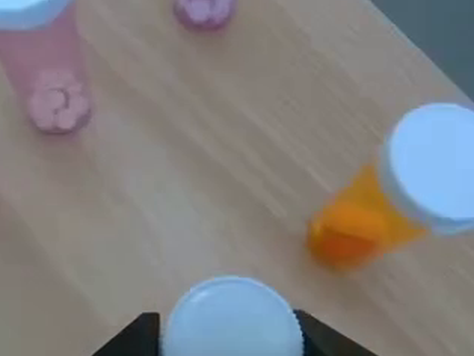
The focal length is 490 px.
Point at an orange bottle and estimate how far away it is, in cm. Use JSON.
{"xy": [230, 347], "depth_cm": 8.9}
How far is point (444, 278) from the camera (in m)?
0.16
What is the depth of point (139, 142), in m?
0.16
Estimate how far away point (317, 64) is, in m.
0.17
